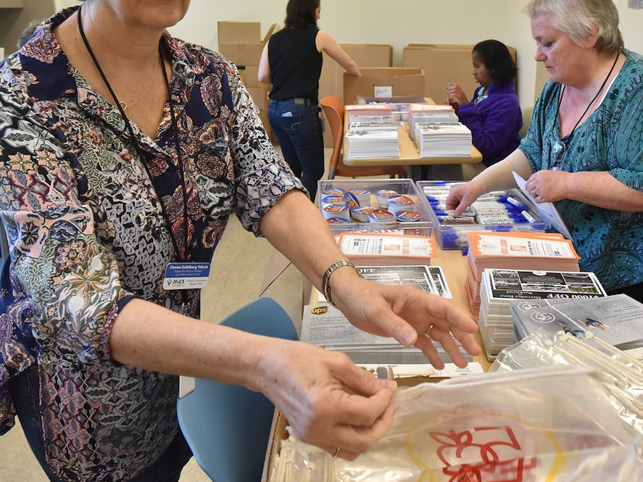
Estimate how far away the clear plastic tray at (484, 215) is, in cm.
171.6
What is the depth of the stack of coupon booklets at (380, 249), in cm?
142.5
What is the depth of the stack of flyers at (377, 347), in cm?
107.0
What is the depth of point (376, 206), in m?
1.91
